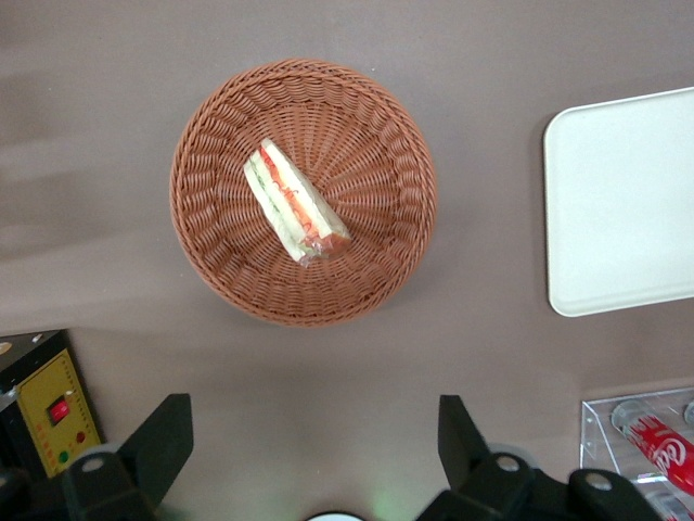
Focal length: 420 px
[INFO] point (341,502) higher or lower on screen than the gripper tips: Lower.
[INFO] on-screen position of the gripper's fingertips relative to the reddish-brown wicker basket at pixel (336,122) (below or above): Below.
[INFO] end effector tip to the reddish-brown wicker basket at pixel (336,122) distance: 379 mm.
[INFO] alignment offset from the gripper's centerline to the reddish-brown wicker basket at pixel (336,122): Left by 1 mm, then up by 161 mm.
